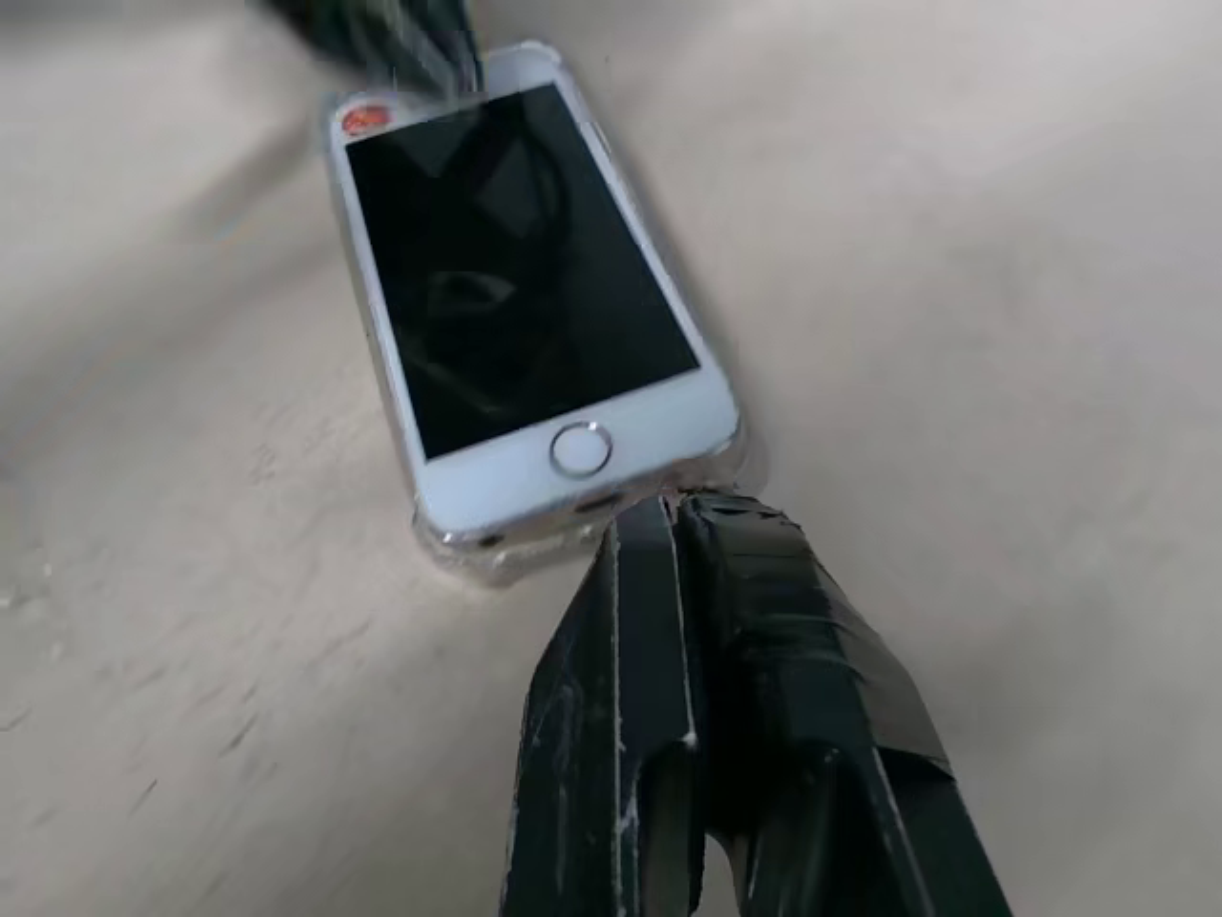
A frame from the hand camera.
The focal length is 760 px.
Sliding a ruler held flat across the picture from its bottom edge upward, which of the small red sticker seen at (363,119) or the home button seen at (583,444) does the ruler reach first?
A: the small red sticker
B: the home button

B

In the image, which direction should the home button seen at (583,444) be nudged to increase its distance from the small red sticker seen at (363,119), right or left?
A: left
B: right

B

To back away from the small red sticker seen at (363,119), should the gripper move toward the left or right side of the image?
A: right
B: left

A

